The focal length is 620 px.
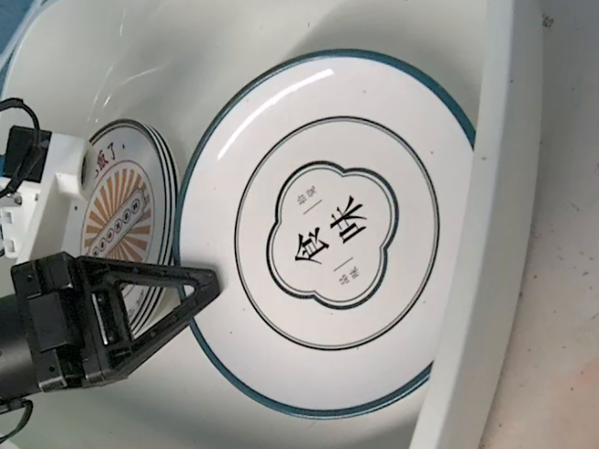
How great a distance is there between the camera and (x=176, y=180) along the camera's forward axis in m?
0.457

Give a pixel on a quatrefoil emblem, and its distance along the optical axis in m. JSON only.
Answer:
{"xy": [332, 239], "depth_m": 0.359}

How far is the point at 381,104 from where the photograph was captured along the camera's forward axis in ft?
1.159

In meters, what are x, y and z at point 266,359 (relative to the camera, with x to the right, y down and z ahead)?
(-0.020, 0.076, 0.359)

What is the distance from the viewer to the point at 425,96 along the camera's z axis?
1.099ft

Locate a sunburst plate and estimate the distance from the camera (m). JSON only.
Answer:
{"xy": [121, 207], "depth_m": 0.508}

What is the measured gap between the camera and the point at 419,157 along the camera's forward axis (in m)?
0.334

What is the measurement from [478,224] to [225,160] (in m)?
0.215

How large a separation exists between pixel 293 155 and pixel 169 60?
18.4cm

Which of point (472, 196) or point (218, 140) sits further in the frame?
point (218, 140)

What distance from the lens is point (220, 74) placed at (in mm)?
472

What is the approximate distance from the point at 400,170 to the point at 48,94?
0.347 m

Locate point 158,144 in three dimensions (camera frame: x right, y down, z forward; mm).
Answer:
(-108, -54, 478)

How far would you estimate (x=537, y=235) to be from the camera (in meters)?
0.299

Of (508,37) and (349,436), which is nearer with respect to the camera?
(508,37)

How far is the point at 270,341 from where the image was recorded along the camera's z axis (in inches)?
14.23

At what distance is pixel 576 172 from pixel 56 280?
0.255 metres

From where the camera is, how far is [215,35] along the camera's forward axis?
48.0 centimetres

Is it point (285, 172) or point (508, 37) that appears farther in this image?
point (285, 172)
